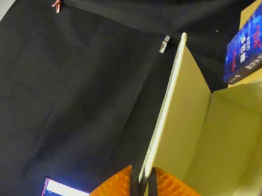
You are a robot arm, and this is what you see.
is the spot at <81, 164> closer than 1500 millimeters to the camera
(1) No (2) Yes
2
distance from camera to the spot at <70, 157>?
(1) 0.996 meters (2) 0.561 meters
1
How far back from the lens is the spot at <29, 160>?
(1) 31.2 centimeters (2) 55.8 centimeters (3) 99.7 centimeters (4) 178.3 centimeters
3
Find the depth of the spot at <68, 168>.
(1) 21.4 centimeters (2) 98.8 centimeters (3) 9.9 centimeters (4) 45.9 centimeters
2
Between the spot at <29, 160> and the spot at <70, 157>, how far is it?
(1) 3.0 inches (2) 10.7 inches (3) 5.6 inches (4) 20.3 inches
2
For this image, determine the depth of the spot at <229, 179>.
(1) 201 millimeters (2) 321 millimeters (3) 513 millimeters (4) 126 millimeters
2
